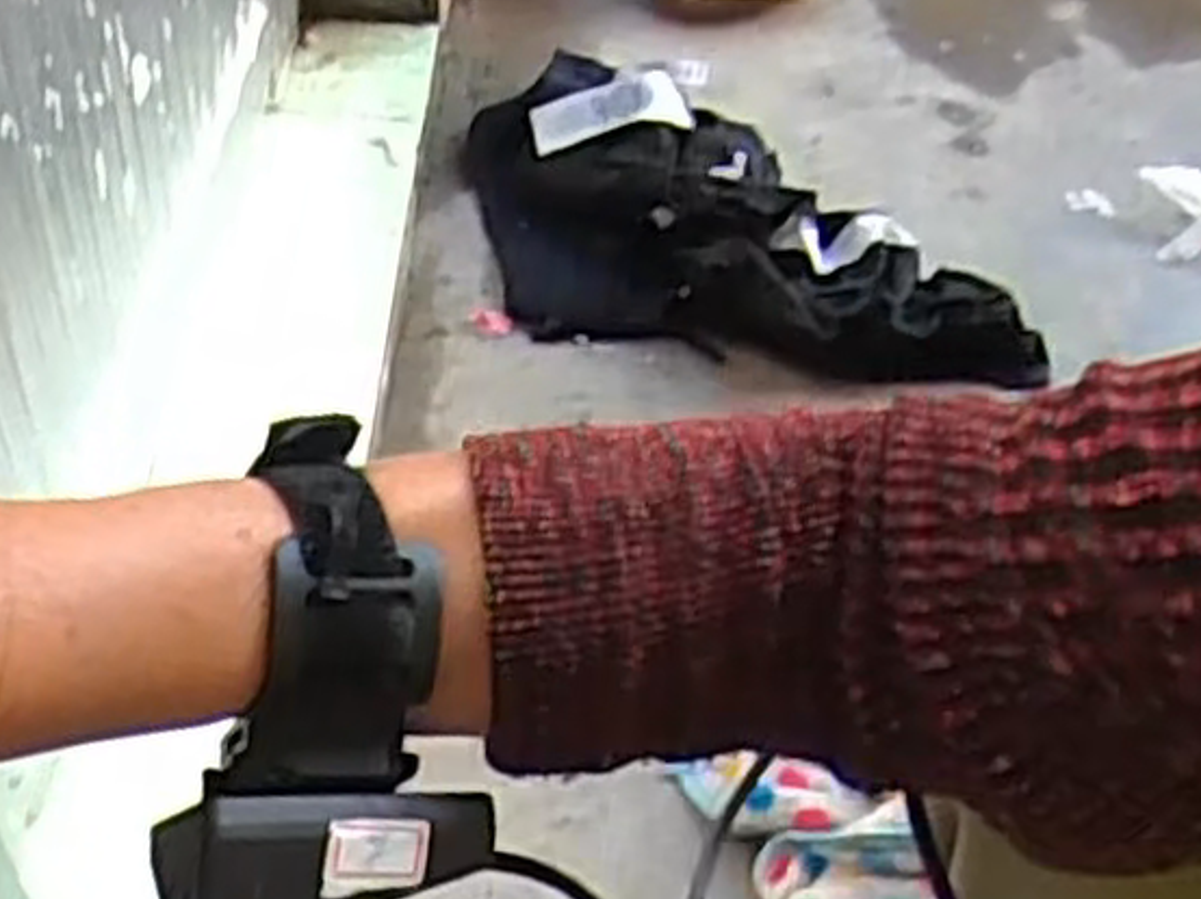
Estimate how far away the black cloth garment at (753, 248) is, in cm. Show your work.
Opposite edges: (481, 226), (1014, 300)
True size ≈ 30.6 cm
Apparent size = √((1014 − 481)² + (300 − 226)²) = 538 px
Focal length ≈ 1500 px
Depth = focal length × true size / apparent size = 1500 × 30.6 / 538 = 85.3 cm
